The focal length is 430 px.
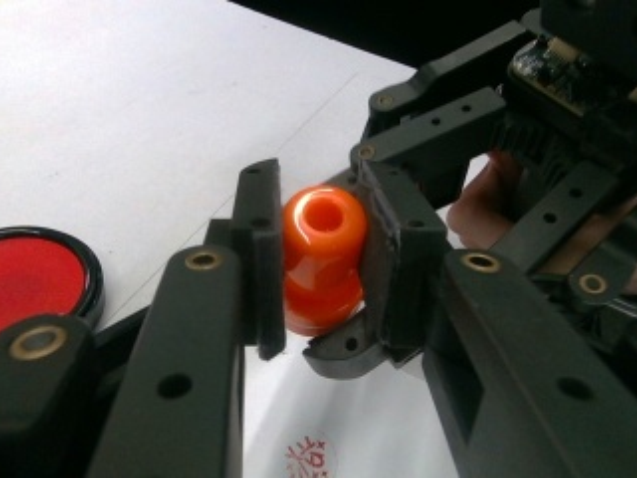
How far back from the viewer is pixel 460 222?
0.561 ft

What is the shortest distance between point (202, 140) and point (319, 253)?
20.8cm

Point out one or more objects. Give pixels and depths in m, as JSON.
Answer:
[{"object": "small glossy orange plastic bottle", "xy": [323, 261], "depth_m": 0.097}]

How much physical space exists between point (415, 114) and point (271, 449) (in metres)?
0.127

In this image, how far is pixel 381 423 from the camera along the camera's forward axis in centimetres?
17.3

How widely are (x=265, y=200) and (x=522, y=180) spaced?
11.1 cm

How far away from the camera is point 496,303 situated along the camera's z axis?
0.067 meters

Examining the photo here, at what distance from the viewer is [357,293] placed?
0.342ft

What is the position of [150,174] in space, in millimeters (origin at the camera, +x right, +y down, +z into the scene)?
(-97, -37, 243)

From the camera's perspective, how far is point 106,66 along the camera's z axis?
31.6 centimetres

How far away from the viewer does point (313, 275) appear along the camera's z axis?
0.101 metres

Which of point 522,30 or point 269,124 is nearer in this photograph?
point 522,30

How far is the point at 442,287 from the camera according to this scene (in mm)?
78

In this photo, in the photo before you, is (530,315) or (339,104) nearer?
(530,315)

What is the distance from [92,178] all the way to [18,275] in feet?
0.267

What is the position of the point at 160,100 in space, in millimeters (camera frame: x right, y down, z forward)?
(-113, -98, 299)

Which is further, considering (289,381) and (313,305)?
(289,381)

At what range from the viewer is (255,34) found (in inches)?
16.46
